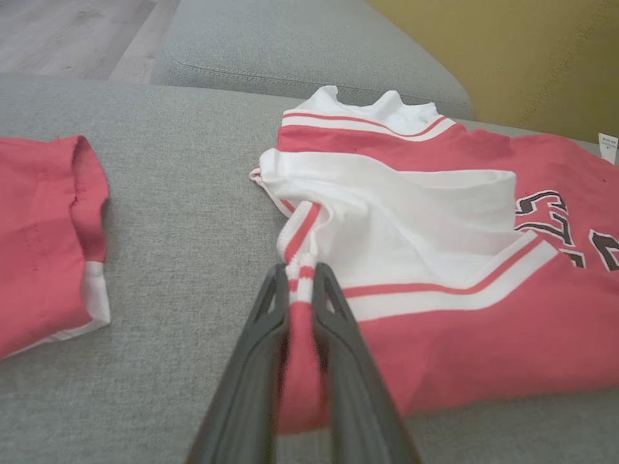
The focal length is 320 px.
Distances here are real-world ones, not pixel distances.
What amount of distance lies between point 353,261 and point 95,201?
12.6 cm

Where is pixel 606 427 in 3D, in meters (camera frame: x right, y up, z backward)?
(0.135, -0.089, -0.135)

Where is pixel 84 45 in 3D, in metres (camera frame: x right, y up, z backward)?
(-0.885, 0.738, -1.203)

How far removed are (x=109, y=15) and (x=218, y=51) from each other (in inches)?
61.42

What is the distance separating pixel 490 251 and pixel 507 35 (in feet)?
1.975

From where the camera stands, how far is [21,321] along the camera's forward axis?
0.324 ft

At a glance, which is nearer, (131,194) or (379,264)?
(379,264)

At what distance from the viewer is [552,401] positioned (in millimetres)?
138

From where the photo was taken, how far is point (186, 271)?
14.3 centimetres

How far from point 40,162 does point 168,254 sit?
9.0cm

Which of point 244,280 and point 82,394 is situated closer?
point 82,394

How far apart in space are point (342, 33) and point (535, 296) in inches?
22.89

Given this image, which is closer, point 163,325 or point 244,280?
point 163,325

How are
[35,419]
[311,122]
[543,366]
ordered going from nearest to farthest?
[35,419], [543,366], [311,122]

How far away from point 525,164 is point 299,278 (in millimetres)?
263

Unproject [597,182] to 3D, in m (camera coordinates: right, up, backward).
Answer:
(0.254, 0.044, -0.277)

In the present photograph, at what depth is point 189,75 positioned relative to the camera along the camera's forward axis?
43.9cm

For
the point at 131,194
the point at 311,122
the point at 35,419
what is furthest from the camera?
the point at 311,122

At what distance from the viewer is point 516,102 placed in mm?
561

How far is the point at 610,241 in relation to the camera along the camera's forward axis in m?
0.213

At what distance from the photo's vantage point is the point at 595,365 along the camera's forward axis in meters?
0.126

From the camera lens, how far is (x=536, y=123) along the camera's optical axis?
0.555 m

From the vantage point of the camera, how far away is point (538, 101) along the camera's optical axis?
0.535m
